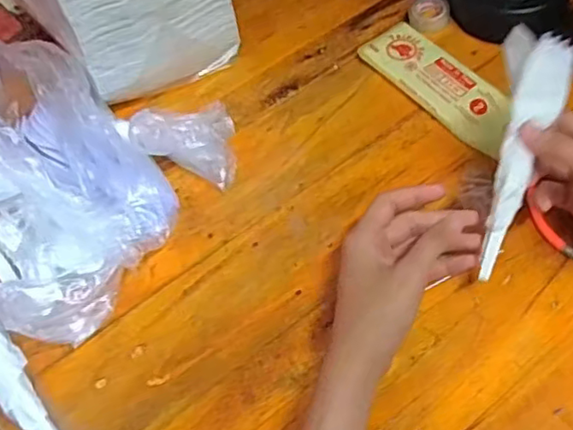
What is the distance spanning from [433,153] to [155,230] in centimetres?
21.5

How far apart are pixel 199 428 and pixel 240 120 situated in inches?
9.94

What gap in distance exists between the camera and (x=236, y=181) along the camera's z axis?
1.597 ft

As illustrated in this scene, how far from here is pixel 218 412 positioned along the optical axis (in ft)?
1.281

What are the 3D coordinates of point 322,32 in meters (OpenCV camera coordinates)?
(0.036, -0.167, 0.566)

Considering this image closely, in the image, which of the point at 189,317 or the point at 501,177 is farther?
the point at 189,317

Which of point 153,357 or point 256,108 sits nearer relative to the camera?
point 153,357

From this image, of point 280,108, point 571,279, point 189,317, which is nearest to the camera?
point 571,279

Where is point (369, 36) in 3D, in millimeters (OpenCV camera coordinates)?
(76, -160, 544)

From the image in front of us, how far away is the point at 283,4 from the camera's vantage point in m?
0.592

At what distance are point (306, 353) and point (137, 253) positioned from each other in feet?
0.445

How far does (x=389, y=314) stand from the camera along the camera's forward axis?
34.1cm

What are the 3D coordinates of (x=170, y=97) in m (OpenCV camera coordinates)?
(-0.095, -0.100, 0.555)

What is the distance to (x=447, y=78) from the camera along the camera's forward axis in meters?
0.489

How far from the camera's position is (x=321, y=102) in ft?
1.691

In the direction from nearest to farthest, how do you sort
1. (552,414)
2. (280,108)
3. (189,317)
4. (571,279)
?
(552,414)
(571,279)
(189,317)
(280,108)

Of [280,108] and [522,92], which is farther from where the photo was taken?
[280,108]

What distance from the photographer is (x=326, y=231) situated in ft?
1.465

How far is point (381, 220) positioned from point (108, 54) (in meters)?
0.258

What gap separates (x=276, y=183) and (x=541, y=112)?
210 mm

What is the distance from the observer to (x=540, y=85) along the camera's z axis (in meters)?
0.363

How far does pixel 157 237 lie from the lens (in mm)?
460

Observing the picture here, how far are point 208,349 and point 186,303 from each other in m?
0.041
